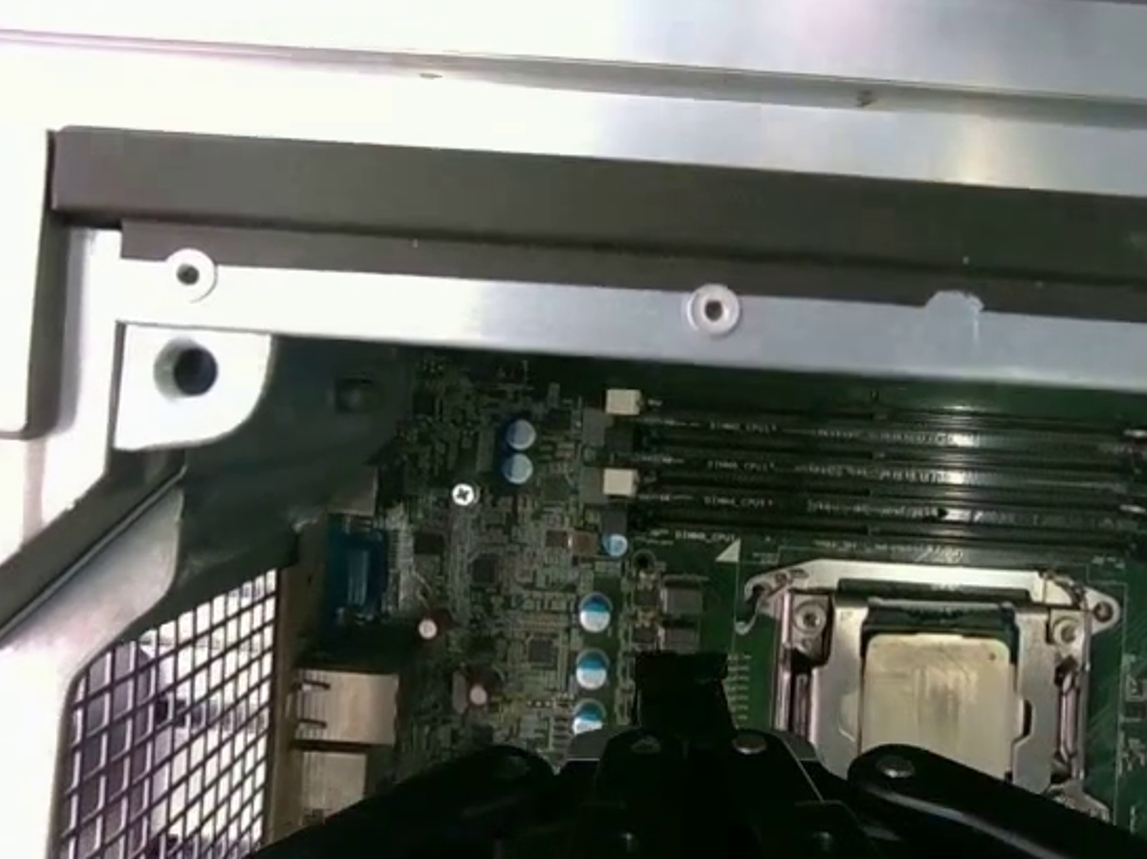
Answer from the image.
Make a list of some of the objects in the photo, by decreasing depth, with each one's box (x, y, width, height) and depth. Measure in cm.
- blue capacitor: [501, 453, 34, 33]; 22.4 cm
- blue capacitor: [503, 419, 34, 34]; 22.3 cm
- blue capacitor: [570, 700, 36, 35]; 21.7 cm
- blue capacitor: [579, 593, 33, 42]; 21.6 cm
- blue capacitor: [575, 649, 35, 42]; 21.6 cm

